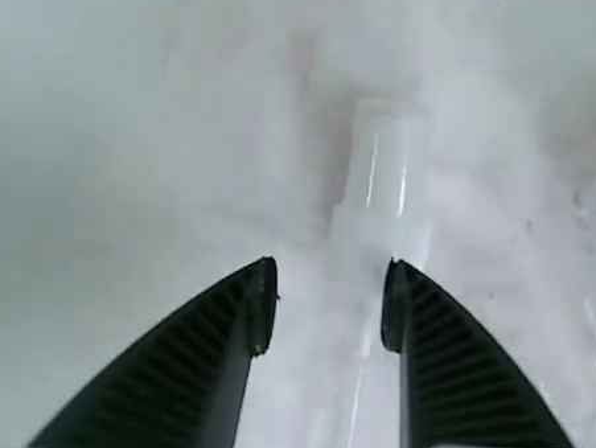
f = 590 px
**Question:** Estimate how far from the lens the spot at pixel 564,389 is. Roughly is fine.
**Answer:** 16 cm.

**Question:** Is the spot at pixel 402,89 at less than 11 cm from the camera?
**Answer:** Nope.

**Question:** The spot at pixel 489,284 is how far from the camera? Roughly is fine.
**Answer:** 16 cm.

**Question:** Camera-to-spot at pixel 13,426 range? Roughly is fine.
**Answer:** 16 cm.

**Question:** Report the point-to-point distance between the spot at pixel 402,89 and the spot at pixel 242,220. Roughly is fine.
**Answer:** 5 cm.

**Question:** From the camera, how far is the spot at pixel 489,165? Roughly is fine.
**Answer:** 15 cm.

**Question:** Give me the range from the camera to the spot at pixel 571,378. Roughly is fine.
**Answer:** 16 cm.

